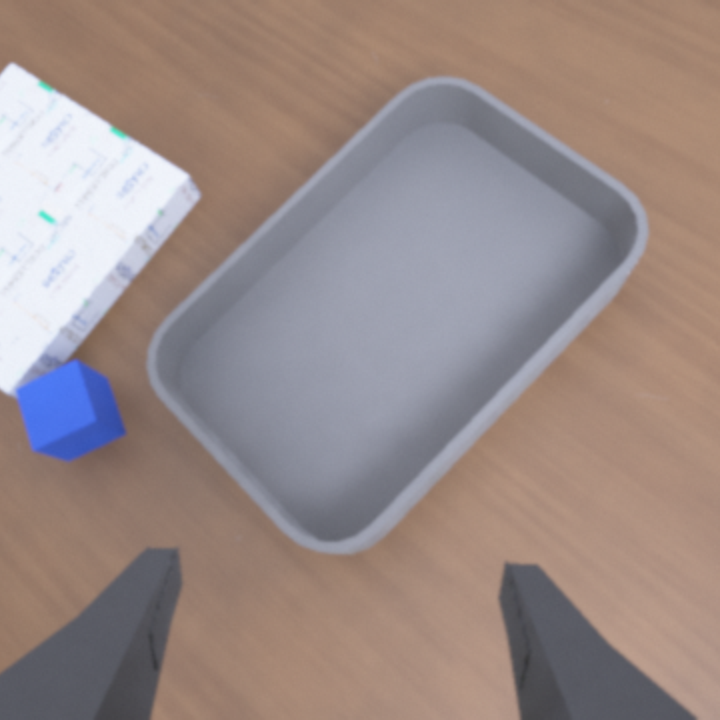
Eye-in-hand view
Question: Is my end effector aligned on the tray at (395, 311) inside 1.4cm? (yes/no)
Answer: No

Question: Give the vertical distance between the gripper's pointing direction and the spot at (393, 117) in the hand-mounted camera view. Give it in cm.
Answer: 5.7 up

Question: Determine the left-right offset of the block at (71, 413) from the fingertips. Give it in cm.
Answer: 12.3 left

